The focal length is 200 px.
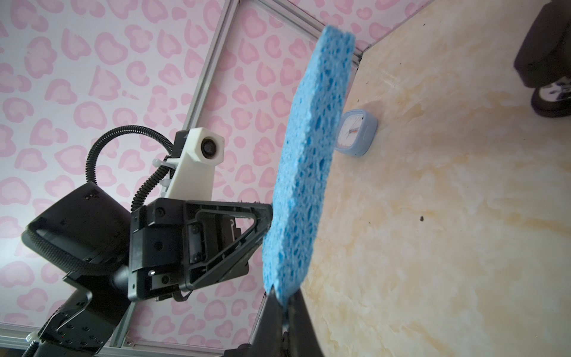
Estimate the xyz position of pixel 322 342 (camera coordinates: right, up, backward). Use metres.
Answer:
(0.070, -0.279, -0.365)

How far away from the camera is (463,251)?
215 millimetres

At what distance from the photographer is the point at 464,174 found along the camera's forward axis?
23.7 centimetres

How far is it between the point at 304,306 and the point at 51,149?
0.756 metres

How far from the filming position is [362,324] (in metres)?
0.302

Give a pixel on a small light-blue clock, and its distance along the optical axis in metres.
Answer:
(358, 136), 0.406 metres

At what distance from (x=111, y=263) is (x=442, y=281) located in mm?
350

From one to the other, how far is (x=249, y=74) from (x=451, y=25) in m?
0.467

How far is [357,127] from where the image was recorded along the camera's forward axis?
0.417m

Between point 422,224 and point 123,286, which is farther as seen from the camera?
point 422,224

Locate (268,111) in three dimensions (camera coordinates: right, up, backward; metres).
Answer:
(-0.048, 0.200, -0.626)

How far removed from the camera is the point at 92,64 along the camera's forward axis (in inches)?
19.96

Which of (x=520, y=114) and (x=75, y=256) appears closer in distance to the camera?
(x=75, y=256)

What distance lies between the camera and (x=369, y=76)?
515 mm

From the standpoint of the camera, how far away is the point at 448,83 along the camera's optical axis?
0.294 metres

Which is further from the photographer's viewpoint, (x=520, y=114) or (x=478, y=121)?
(x=478, y=121)

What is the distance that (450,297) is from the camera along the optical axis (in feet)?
0.697

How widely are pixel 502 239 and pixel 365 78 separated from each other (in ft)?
1.492
